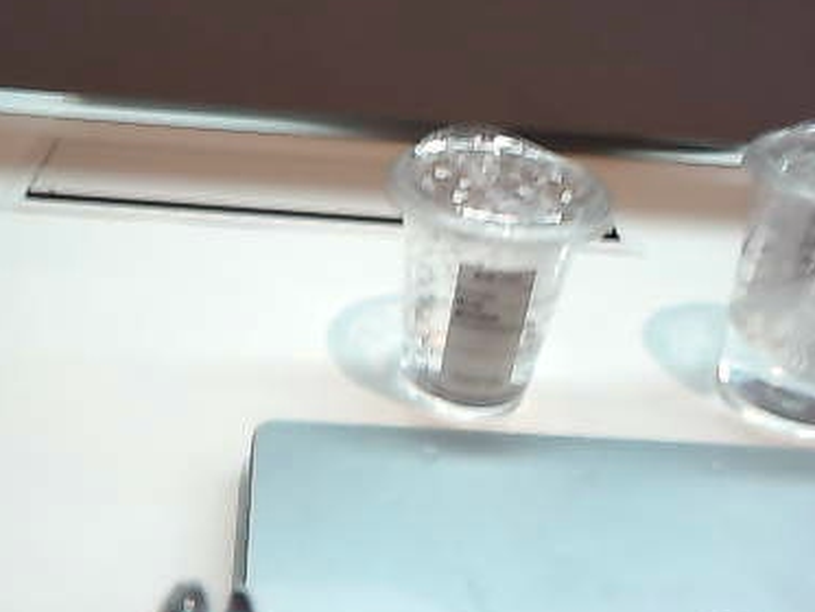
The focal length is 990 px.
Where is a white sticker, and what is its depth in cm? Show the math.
Pixel: (490, 296)
Edges: (450, 321), (521, 334)
Size in pixels = √((521 - 450)² + (334 - 321)²) = 72 px
True size ≈ 3.1 cm
Depth = focal length · true size / size in pixels = 990 · 3.1 / 72 = 42.6 cm
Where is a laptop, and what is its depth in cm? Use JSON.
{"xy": [601, 595], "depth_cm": 34.0}
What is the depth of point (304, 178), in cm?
67.8
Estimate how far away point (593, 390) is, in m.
0.482
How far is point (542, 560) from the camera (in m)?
0.352
